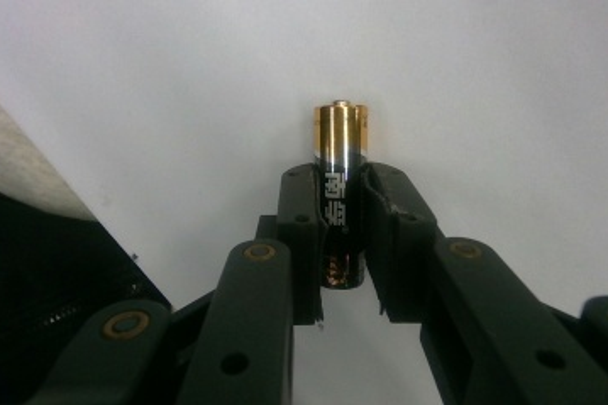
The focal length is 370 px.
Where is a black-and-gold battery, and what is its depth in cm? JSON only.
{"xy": [341, 116], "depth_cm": 8.8}
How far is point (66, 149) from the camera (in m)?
0.113
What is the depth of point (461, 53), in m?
0.100
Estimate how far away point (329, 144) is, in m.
0.090
